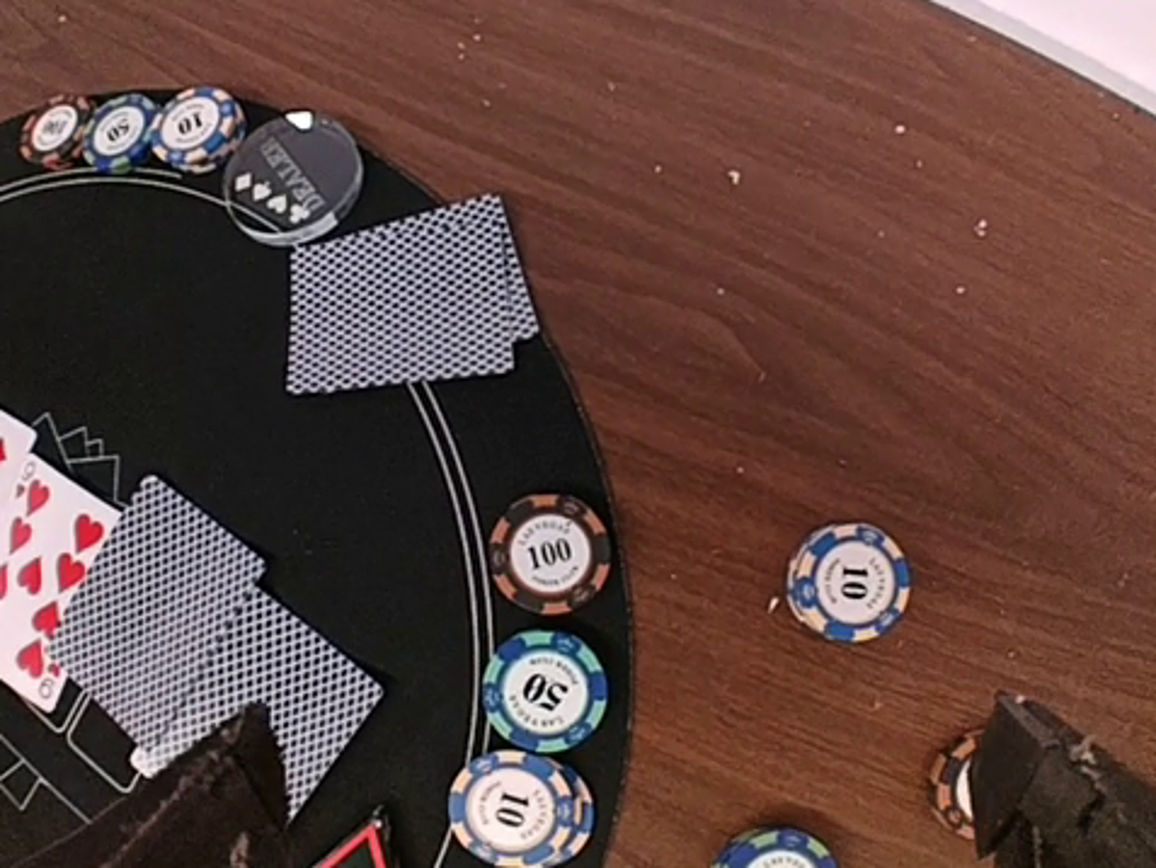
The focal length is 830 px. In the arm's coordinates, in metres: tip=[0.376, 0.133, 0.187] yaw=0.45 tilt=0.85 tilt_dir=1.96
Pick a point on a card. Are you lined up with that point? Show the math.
Card: at (35, 558)
Where the gripper would land if it went straight down: (606, 720)
Offset right in the picture ≈ -0.218 m
Offset up in the picture ≈ 0.040 m
Picture right, in the arm's axes = (cos(yaw), sin(yaw)) = (cos(0.45), sin(0.45)) = (0.900, 0.435)
Picture up, in the arm's axes = (-sin(yaw), cos(yaw)) = (-0.435, 0.900)
Move = offset right × picture right + offset up × picture up = -0.218 × (0.900, 0.435) + 0.040 × (-0.435, 0.900) = (-0.214, -0.059) m
Target = tip + move = (0.376, 0.133) + (-0.214, -0.059) = (0.162, 0.074) m
Distance to move = √((-0.214)² + (-0.059)²) = 0.222 m
Lined up (within 0.02 m)? 0.222 ≥ 0.02, so no
